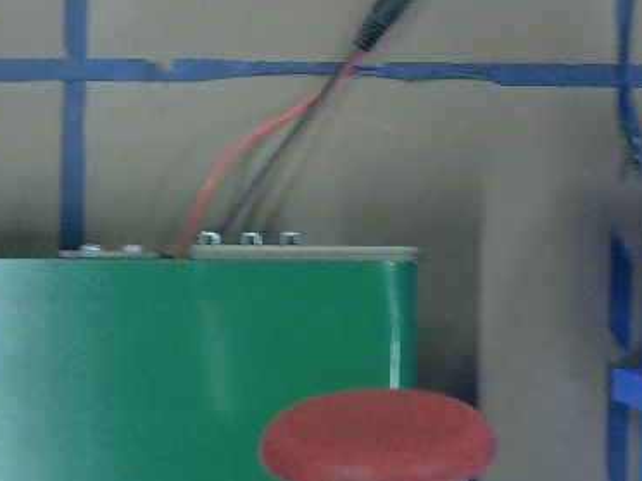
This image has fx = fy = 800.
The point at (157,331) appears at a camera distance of 10.9 inches.
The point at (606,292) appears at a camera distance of 13.8 inches.
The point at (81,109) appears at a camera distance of 13.8 inches.
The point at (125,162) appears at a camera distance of 13.7 inches.
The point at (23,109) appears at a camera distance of 13.7 inches.
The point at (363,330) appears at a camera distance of 11.0 inches.
